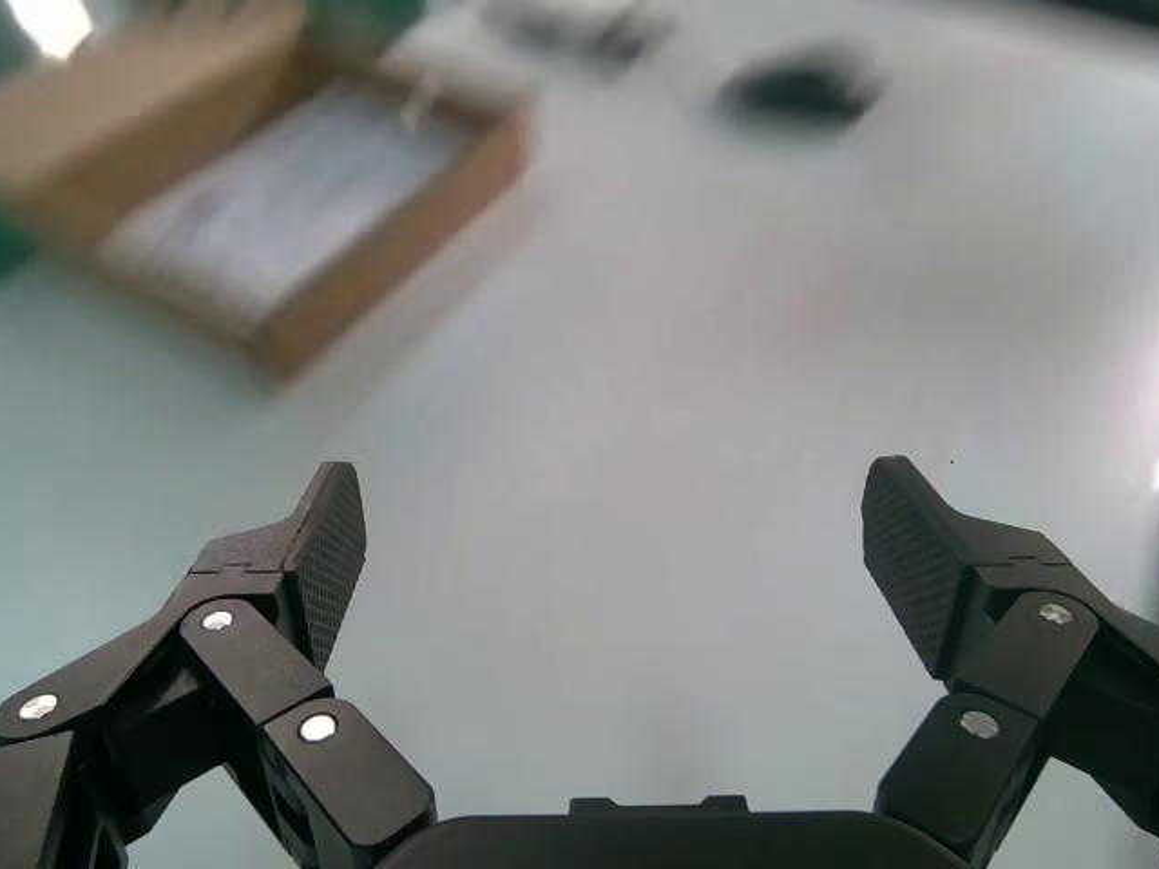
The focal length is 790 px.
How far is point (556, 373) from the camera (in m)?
0.404
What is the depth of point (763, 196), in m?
0.512
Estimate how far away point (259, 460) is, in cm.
36.7
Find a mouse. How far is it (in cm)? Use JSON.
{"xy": [806, 85], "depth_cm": 58.5}
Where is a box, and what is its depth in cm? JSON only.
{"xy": [71, 143], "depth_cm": 43.6}
